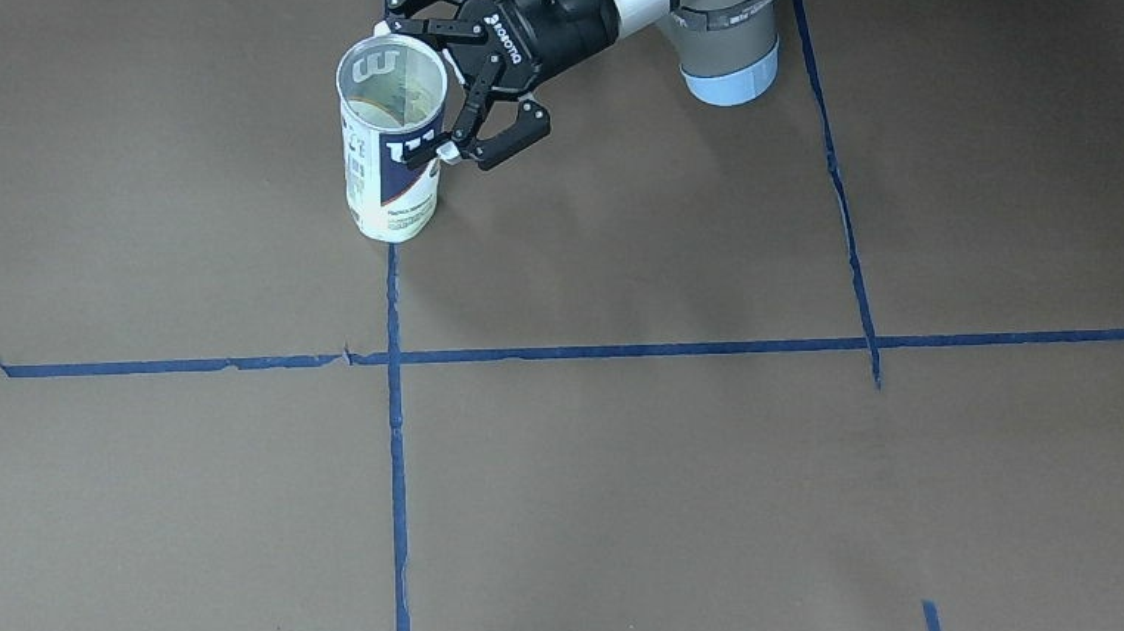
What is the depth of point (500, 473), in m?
0.802
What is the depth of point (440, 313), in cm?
85.1
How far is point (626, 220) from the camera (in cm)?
89.5
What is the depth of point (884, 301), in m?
0.878
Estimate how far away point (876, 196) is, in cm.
91.7
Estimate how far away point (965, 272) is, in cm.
88.6
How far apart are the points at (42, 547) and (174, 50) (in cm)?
44.9
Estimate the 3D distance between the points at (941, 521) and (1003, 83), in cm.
42.9
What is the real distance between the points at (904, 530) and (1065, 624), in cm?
13.4
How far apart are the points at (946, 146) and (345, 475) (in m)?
0.617
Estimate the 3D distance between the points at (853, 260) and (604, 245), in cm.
21.9
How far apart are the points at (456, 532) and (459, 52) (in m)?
0.362
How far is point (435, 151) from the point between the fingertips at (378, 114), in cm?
5.3
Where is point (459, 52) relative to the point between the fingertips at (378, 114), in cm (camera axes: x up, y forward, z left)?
4.3, -0.9, -5.8
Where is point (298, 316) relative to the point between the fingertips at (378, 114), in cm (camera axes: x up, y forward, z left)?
-15.3, 12.2, 7.7
